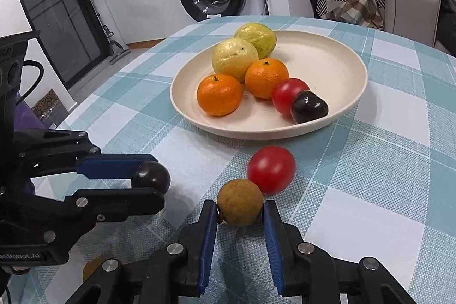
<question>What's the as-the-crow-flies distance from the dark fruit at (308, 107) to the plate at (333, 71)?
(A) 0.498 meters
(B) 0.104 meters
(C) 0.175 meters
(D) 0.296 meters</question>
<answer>(B) 0.104 meters</answer>
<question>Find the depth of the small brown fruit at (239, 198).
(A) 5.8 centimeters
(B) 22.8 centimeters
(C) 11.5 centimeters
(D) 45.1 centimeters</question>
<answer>(C) 11.5 centimeters</answer>
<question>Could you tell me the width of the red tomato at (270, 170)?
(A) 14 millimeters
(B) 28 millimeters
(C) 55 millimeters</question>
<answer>(B) 28 millimeters</answer>
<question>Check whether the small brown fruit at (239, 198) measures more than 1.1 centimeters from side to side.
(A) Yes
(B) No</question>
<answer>(A) Yes</answer>
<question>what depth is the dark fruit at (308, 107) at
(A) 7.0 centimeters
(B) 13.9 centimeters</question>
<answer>(B) 13.9 centimeters</answer>
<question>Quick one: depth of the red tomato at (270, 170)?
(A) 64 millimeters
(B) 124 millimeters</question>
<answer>(B) 124 millimeters</answer>
